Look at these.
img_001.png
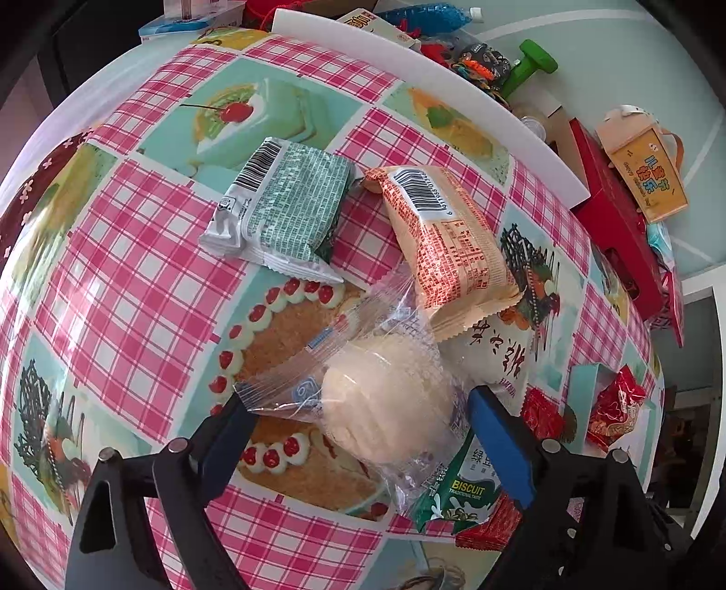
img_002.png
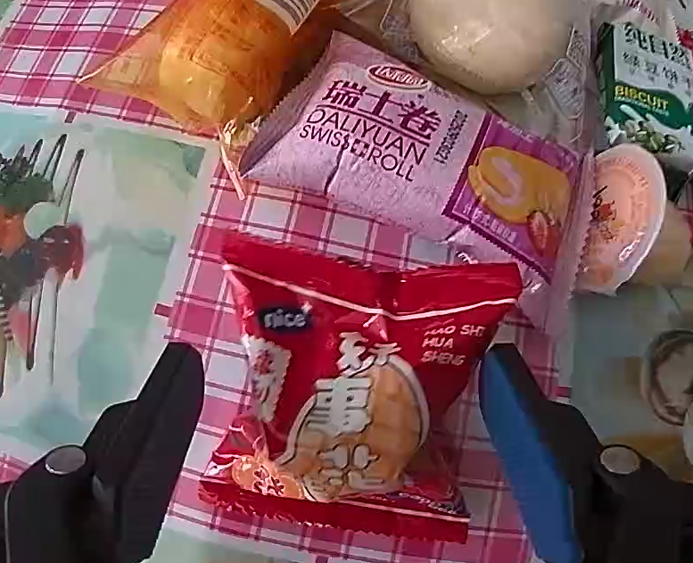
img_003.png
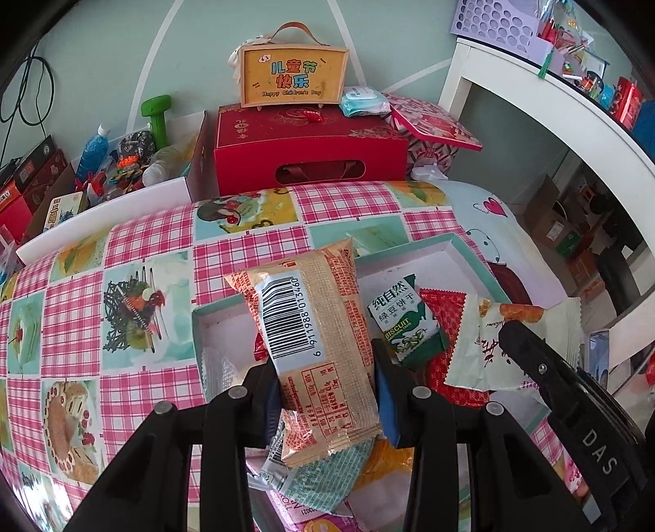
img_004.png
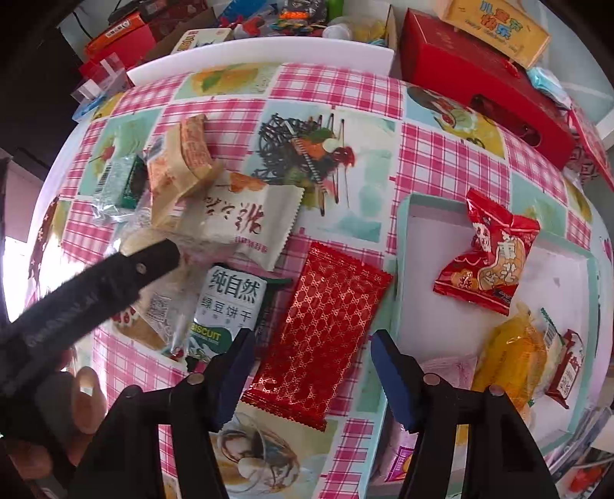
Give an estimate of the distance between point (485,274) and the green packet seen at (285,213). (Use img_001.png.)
around 9.1 centimeters

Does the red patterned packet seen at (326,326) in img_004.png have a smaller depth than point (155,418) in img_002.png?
nope

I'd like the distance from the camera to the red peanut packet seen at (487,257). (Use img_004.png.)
around 11.8 centimeters

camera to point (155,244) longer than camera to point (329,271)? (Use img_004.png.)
nope

